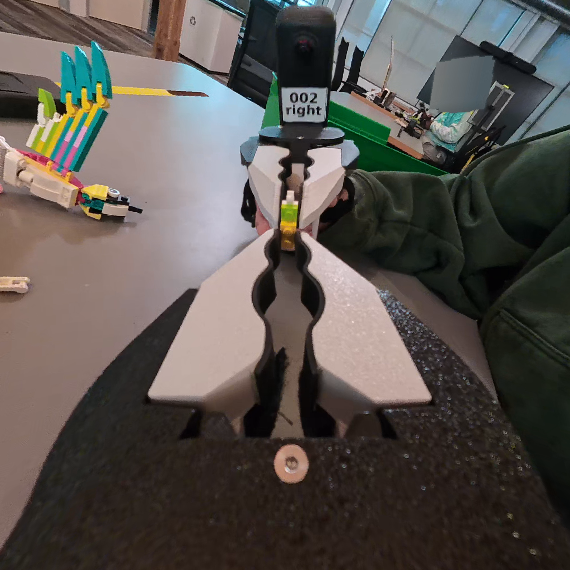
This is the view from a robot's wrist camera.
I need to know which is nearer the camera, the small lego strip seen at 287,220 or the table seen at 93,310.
the small lego strip
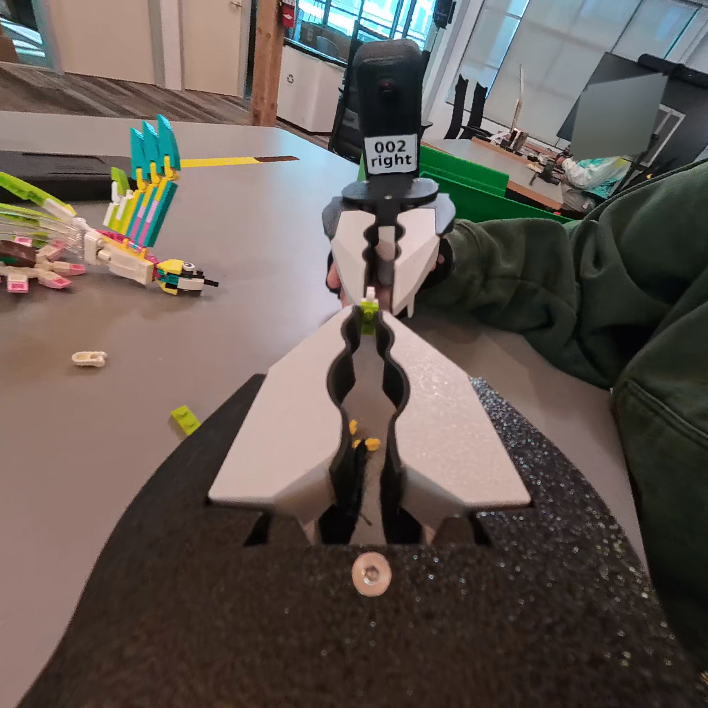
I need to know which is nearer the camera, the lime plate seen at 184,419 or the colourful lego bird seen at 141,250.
the lime plate
